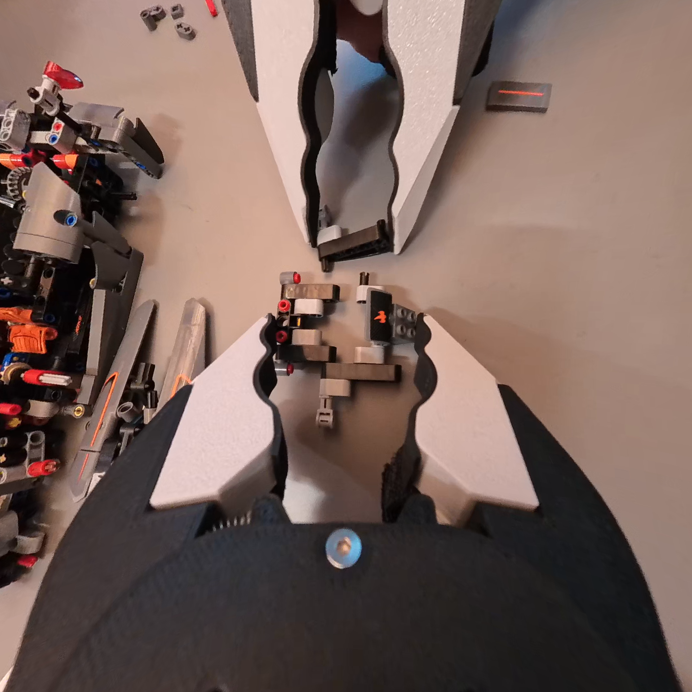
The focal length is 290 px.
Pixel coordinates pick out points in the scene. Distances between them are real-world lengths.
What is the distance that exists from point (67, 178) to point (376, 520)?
0.872ft

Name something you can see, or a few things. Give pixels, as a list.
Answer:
- large part-built car model [45,262]

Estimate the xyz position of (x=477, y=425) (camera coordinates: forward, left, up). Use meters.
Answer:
(0.076, -0.034, -0.021)

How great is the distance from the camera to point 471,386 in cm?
8.9

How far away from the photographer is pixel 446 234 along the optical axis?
160 millimetres

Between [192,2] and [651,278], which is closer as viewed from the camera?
[651,278]

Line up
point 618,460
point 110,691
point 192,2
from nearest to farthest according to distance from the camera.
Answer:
point 110,691, point 618,460, point 192,2

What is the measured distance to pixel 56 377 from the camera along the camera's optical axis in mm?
149

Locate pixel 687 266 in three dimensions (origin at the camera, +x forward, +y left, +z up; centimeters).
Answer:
(14.1, -16.6, 3.8)

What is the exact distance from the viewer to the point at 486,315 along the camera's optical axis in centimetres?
15.0

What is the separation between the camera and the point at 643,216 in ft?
0.483

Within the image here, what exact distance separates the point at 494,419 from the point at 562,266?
0.117 m

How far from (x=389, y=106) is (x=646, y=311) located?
0.590 feet

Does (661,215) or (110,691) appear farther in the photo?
(661,215)

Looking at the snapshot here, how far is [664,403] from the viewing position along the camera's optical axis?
0.435 feet

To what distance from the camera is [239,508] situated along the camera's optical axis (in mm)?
67

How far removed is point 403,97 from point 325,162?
0.254ft

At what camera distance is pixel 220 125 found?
0.193 m
